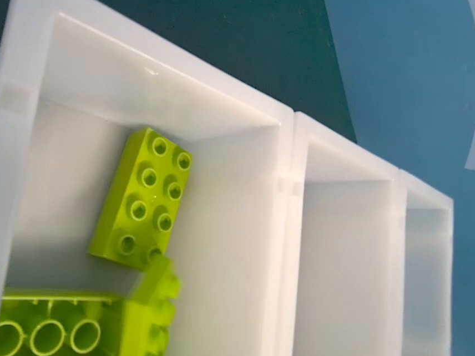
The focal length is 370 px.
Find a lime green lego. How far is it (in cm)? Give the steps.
Pixel: (140, 209)
Edges: (110, 187), (177, 210)
Apparent size = sqrt((177 - 110)**2 + (210 - 187)**2) = 71 px
True size ~ 3.5 cm
Depth = focal length * true size / apparent size = 370 * 3.5 / 71 = 18.2 cm
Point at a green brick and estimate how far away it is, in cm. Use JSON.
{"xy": [147, 309], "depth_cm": 16.5}
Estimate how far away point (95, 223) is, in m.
0.18
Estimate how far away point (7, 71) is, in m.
0.09
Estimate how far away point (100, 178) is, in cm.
18.4
